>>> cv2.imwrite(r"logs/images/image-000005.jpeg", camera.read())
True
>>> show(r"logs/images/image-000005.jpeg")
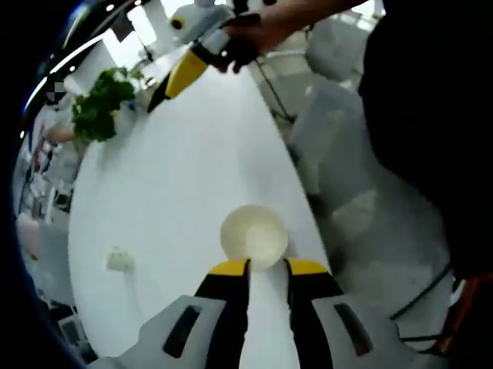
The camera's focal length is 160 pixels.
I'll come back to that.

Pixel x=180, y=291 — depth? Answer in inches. 9.5 inches.
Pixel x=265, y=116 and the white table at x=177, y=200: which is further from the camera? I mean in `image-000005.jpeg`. Pixel x=265, y=116.
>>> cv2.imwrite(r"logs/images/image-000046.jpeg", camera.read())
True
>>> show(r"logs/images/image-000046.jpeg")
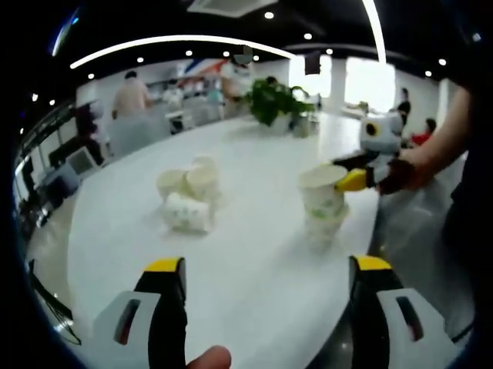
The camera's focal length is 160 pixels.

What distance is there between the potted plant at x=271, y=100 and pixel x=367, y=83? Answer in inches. 203.0 inches.
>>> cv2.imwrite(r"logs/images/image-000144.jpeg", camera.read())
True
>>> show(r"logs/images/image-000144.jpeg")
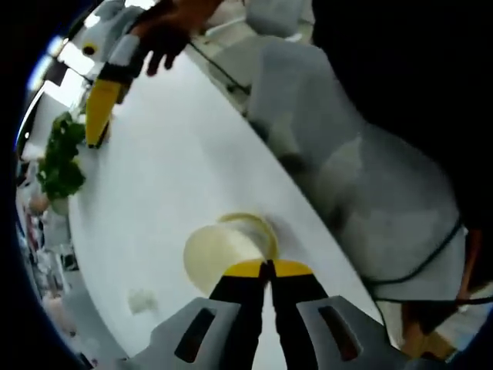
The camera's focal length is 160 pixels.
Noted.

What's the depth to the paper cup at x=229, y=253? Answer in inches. 4.0 inches.
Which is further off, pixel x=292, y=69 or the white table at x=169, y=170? The white table at x=169, y=170.
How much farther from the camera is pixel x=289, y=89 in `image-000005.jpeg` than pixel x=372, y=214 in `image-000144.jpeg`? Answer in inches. 27.9 inches.
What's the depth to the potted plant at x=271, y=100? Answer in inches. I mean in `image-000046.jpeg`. 27.1 inches.
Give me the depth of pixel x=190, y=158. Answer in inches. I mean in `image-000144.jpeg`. 11.6 inches.
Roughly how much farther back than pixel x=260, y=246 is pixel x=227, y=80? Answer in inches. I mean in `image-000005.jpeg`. 12.5 inches.
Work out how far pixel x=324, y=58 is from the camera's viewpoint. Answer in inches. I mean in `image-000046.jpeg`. 154.1 inches.
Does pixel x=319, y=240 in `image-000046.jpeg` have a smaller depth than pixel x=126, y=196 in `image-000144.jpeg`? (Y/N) Y.
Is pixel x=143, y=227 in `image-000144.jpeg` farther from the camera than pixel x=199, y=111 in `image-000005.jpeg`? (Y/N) N.
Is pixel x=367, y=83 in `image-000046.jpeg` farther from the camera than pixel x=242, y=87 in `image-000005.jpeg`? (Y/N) Y.
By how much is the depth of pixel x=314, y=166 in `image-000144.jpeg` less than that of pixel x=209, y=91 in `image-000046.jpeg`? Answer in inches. 132.1 inches.
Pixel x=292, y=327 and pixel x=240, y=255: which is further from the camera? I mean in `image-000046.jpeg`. Pixel x=240, y=255.
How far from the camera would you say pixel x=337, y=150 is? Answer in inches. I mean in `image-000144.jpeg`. 7.3 inches.
